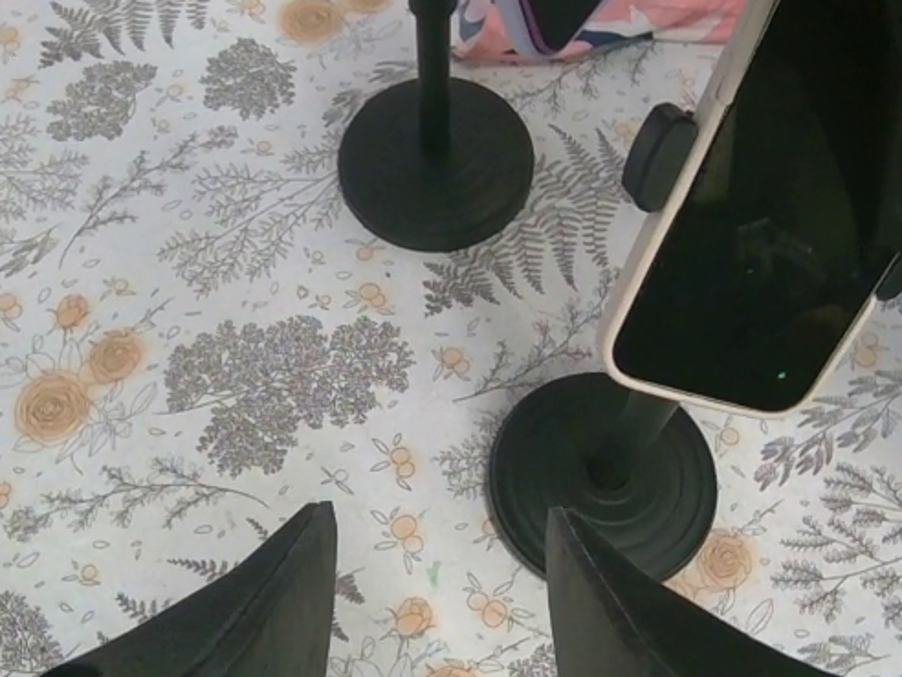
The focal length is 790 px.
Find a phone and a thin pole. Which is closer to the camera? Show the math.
Phone: pixel (741, 301), depth ≈ 21.9 cm
Thin pole: pixel (644, 417), depth ≈ 31.2 cm
Comparison: 21.9 < 31.2
Answer: phone
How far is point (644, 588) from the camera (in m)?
0.105
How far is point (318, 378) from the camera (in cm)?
41.7
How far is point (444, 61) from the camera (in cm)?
37.4
